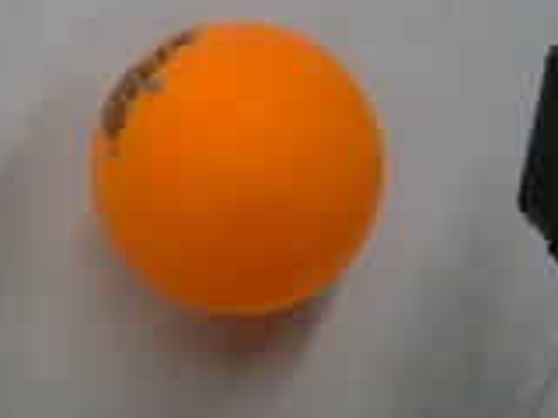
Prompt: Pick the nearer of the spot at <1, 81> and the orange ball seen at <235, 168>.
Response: the orange ball seen at <235, 168>

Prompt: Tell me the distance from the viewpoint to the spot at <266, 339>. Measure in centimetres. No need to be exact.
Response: 12 cm

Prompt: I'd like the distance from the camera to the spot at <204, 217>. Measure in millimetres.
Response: 89 mm

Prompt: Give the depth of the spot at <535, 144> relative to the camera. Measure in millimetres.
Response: 107 mm

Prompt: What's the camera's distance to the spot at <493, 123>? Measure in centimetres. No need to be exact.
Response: 15 cm

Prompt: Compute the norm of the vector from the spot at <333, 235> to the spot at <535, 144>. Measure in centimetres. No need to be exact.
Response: 3 cm

